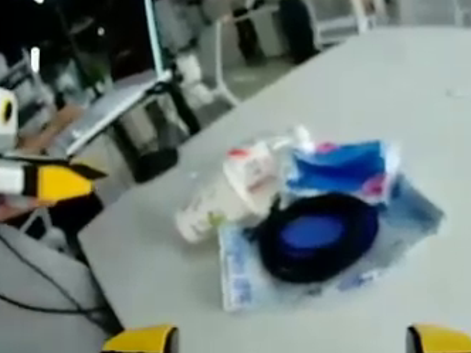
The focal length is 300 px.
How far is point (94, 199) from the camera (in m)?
1.406
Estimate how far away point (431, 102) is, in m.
0.439
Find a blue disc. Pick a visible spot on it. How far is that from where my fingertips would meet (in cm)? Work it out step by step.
Where the fingertips would meet: at (306, 318), depth ≈ 12.8 cm
Blue disc: at (314, 231), depth ≈ 29.0 cm
Ahead = object depth − fingertip depth = 29.0 − 12.8 = 16.2 cm
Right of the fingertips ≈ 2.1 cm
Down from the fingertips ≈ -2.0 cm
Straight-line distance = √(ahead² + right² + down²) = √(16.2² + 2.1² + (-2.0)²) = 16.5 cm
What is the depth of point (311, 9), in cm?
230.7
